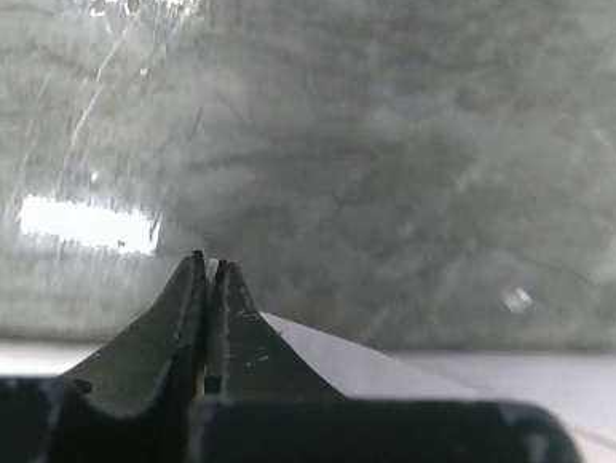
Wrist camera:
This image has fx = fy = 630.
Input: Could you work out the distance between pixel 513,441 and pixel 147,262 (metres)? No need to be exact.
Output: Approximately 0.14 metres
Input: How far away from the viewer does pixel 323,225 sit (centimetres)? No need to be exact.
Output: Approximately 16 centimetres
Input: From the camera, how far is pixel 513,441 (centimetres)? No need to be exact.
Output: Approximately 3 centimetres
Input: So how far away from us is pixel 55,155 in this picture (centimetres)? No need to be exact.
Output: Approximately 15 centimetres
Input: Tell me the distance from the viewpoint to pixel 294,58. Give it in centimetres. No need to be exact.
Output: Approximately 15 centimetres
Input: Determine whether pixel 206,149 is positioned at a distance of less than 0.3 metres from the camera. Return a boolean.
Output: True
